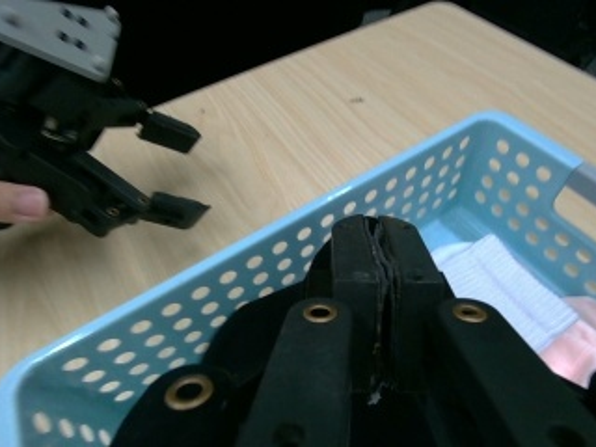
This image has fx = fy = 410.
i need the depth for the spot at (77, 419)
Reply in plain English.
Depth: 19.4 cm.
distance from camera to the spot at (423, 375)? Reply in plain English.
7.8 cm, roughly.
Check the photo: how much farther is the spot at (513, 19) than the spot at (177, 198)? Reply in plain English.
Roughly 110.6 cm farther from the camera.
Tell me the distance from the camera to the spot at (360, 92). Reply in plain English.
Depth: 40.4 cm.
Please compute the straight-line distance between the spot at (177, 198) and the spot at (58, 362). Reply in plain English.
I get 12.2 cm.
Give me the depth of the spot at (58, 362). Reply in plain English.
Approximately 18.0 cm.
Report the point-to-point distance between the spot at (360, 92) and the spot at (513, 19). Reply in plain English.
Around 134.6 cm, point to point.
